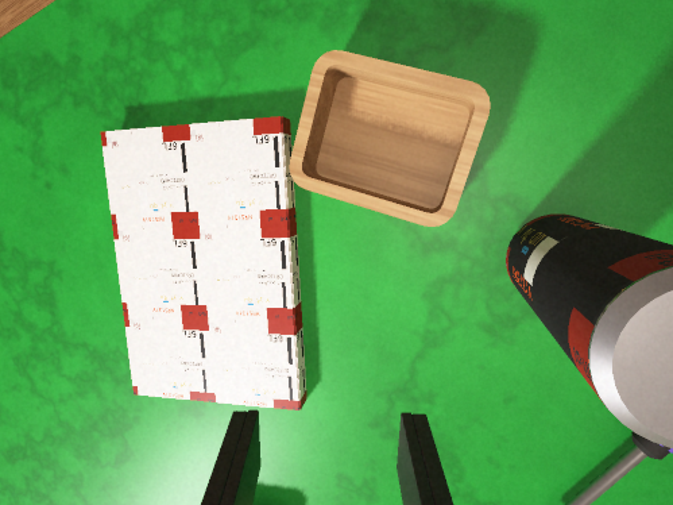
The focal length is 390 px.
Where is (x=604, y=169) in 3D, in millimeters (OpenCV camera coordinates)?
(148, -46, 214)

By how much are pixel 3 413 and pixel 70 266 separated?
0.167 meters

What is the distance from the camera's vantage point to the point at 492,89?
21.9cm

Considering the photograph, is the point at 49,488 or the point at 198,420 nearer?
the point at 198,420

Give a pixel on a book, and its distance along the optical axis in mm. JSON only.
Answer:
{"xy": [209, 261], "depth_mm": 265}

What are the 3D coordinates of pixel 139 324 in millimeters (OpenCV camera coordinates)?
(-143, 52, 288)

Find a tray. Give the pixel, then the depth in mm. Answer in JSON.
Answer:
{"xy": [389, 137], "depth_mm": 234}

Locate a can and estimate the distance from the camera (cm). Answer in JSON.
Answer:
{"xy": [653, 330], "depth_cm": 10.3}

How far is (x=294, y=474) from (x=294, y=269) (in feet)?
0.521

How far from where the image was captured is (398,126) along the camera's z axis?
231mm

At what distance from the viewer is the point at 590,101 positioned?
20.9 cm

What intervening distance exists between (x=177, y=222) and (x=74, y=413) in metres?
0.207

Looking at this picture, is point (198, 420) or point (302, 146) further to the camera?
point (198, 420)

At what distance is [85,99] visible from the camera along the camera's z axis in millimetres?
280

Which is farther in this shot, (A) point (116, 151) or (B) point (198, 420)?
(B) point (198, 420)

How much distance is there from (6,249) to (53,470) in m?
0.200

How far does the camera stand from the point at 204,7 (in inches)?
9.72

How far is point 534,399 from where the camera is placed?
24.8 cm

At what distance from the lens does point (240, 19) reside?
0.243 metres

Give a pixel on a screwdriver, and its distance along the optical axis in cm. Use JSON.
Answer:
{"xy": [610, 477], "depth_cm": 23.4}

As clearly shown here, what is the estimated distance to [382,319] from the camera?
260mm
